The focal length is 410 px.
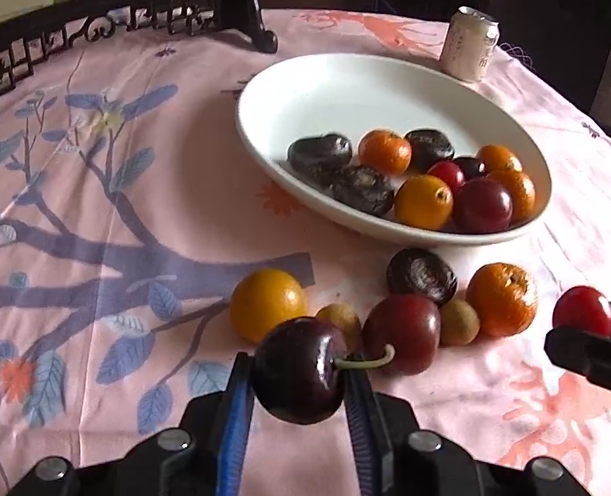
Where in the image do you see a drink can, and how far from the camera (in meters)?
(470,42), 0.431 meters

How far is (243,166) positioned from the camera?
28.9cm

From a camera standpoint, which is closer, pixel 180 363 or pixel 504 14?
pixel 180 363

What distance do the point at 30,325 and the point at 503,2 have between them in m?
1.44

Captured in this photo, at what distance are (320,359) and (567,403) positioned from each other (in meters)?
0.18

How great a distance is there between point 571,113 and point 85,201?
0.56 meters

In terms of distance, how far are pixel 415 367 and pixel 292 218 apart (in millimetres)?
124

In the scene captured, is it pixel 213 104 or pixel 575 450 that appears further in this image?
pixel 213 104

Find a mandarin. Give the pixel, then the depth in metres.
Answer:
(503,298), 0.203 metres

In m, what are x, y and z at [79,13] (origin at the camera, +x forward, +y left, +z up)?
(0.343, 0.243, 0.259)

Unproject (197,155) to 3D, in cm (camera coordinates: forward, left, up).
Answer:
(29.0, 7.9, 6.9)

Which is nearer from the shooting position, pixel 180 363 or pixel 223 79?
pixel 180 363

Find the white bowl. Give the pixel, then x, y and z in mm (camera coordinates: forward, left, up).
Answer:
(330, 95), at (362, -24, 141)

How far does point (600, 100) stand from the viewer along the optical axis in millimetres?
1226

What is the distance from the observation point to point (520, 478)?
2.52 inches

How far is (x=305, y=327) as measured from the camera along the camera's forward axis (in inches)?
4.54

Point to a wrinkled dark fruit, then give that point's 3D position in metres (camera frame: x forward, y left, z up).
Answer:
[421,275], at (0.223, -0.065, -0.015)

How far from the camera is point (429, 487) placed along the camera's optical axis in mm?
63

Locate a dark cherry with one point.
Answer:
(300,377)

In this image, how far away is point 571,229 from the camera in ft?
0.97

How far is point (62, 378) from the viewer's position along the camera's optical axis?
0.563ft

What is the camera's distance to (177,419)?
0.17 metres

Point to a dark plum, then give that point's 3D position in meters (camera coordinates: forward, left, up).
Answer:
[402, 333], at (0.182, -0.045, -0.039)
